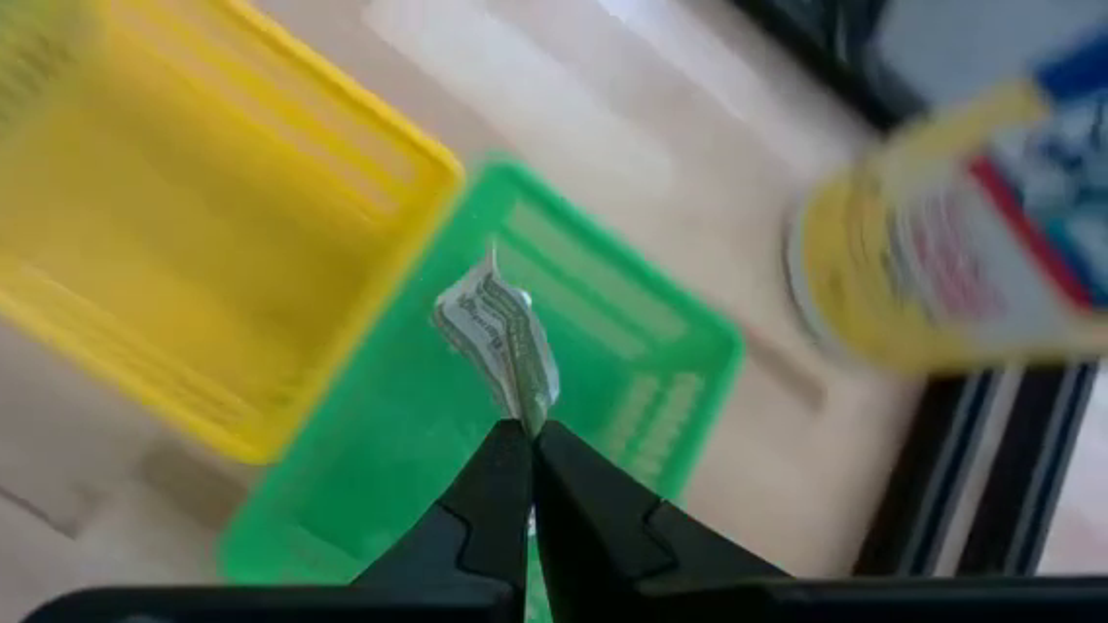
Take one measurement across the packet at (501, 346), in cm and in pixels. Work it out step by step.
Real size ≈ 1.4 cm
Edges: (475, 366), (538, 320)
Apparent size = √((538 - 475)² + (366 - 320)²) = 78 px
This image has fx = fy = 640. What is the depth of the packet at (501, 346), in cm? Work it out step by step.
Distance = focal length · real size / apparent size = 640 · 1.4 / 78 = 11.5 cm
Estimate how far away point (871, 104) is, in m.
0.32
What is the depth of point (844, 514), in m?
0.29
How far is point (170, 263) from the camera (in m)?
0.23
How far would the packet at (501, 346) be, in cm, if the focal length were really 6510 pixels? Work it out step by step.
Distance = focal length · real size / apparent size = 6510 · 1.4 / 78 = 116.8 cm
